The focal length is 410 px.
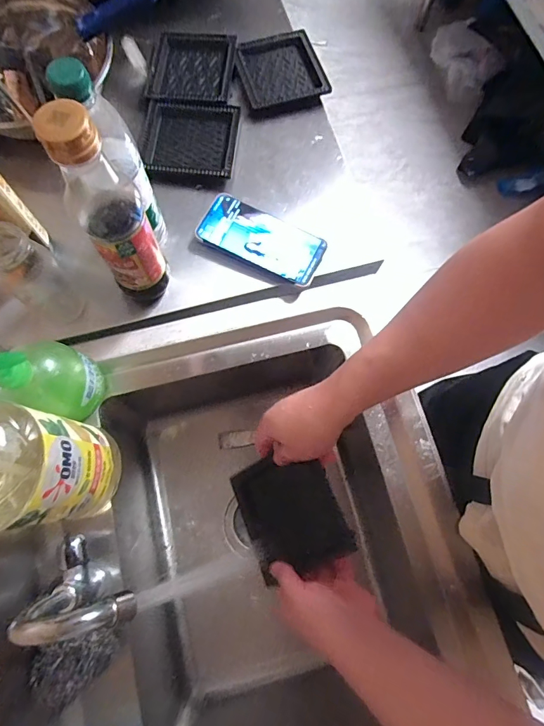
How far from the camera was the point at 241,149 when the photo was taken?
1.988ft

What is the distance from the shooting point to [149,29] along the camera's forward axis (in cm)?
69.2

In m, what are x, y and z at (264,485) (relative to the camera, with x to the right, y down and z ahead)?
(-0.010, 0.161, 0.544)

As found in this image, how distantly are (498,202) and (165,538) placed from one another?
1.771 meters

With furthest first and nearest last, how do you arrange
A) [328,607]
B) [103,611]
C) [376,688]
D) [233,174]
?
1. [233,174]
2. [328,607]
3. [376,688]
4. [103,611]

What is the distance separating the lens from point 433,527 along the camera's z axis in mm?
480

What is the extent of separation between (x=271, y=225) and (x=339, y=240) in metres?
1.213

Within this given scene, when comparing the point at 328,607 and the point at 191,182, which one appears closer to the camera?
the point at 328,607

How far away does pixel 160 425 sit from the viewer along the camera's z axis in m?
0.708

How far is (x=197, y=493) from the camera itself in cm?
71.1

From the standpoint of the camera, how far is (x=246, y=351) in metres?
0.542

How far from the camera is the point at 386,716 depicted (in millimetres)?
340

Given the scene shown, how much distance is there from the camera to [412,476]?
1.635 ft

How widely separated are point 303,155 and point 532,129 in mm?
1610

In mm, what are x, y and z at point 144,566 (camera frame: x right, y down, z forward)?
(-189, 302, 616)

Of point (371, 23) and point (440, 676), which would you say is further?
point (371, 23)

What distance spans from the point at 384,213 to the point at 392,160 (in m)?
0.289

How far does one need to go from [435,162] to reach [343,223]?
534 mm

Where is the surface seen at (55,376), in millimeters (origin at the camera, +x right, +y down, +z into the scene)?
(-227, 14, 435)

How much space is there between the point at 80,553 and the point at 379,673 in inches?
12.33

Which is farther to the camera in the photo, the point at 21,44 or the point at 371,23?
the point at 371,23

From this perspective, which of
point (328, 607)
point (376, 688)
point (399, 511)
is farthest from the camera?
point (399, 511)

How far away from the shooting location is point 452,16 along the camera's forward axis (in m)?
2.171
